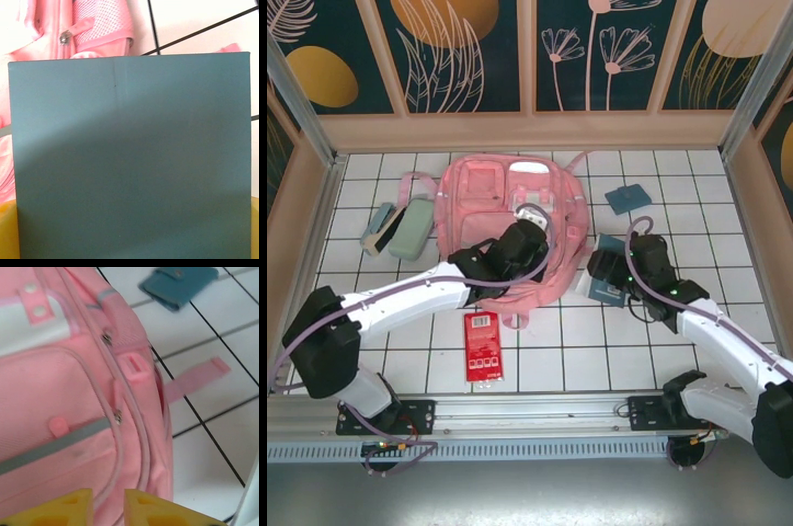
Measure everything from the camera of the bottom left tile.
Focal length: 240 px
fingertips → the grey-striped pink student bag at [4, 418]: 125 millimetres
